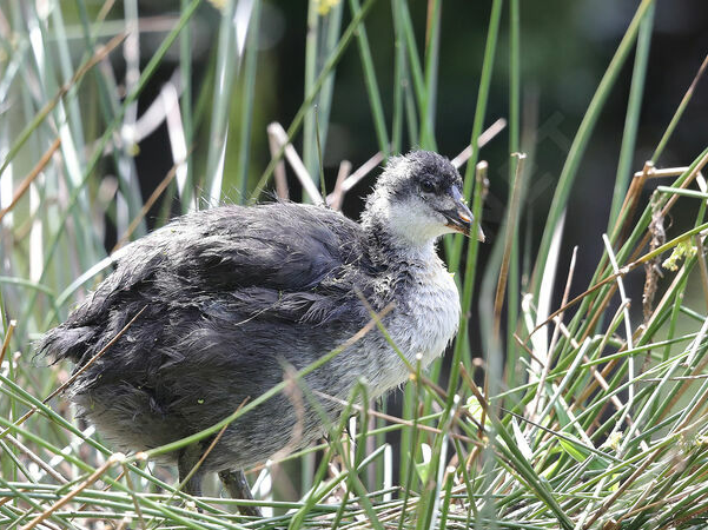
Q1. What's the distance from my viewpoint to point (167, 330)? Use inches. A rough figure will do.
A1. 28 inches

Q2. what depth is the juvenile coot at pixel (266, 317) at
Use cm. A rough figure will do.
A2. 73 centimetres

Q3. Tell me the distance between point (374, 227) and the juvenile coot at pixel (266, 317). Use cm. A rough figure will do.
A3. 10 centimetres

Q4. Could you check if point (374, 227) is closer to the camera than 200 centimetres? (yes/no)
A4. yes

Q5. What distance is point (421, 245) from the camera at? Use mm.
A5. 786 millimetres

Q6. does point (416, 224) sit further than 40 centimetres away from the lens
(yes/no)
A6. yes

